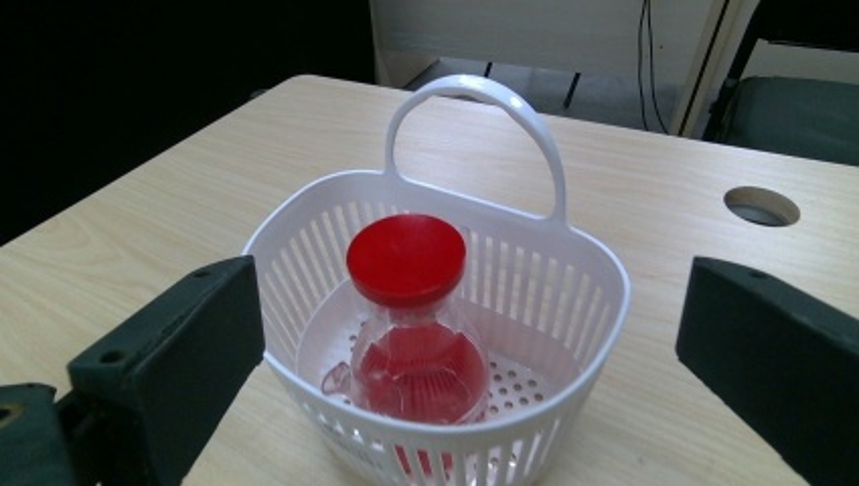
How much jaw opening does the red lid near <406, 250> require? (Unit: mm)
Roughly 40 mm
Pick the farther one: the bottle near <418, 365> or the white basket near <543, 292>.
The white basket
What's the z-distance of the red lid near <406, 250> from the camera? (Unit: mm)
Roughly 157 mm
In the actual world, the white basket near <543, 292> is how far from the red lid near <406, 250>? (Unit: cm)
Roughly 8.9 cm
